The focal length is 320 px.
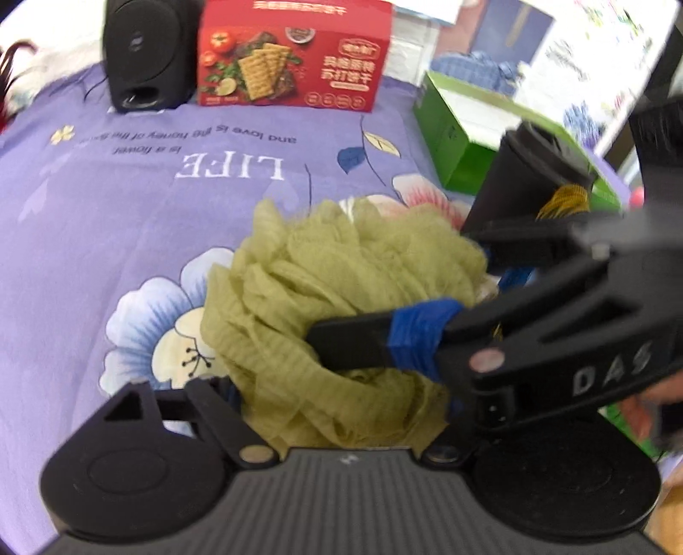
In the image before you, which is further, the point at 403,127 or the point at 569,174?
the point at 403,127

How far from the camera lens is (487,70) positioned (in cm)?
42.1

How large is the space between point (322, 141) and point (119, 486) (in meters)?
0.33

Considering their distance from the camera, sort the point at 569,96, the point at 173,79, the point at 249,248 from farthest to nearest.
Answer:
1. the point at 569,96
2. the point at 173,79
3. the point at 249,248

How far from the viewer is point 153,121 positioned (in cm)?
28.3

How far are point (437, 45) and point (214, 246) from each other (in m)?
0.47

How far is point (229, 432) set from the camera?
0.07 meters

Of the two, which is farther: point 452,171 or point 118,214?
point 452,171

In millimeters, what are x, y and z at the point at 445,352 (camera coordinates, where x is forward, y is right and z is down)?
(82, 25, 18)

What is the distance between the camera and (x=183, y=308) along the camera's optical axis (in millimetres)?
171

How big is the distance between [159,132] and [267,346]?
0.31m

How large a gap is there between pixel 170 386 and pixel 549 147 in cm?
27.4

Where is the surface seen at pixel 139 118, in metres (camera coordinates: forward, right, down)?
(0.282, -0.256, -0.200)

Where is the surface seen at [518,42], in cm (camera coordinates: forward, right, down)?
(35.8, 27.6, -40.1)

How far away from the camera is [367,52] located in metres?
0.31

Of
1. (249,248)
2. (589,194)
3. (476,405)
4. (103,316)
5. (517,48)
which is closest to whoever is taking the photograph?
(476,405)

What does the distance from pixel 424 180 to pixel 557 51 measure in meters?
0.44

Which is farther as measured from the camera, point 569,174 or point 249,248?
point 569,174

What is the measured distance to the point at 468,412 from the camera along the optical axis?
0.214 feet

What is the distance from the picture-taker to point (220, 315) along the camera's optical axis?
0.11 m

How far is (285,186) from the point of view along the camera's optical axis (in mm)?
256

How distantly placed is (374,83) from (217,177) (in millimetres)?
240

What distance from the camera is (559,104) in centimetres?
46.1
